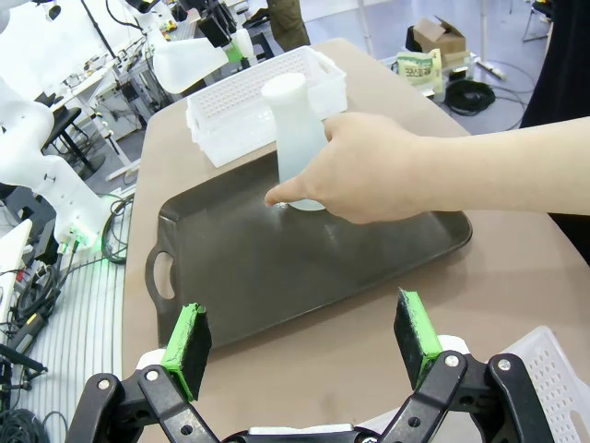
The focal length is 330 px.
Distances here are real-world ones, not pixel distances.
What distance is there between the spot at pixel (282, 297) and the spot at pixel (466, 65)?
88.4 inches
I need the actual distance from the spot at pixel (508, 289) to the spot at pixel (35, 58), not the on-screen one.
120.0 inches
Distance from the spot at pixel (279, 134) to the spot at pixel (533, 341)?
13.2 inches
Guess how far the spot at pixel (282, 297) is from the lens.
15.3 inches
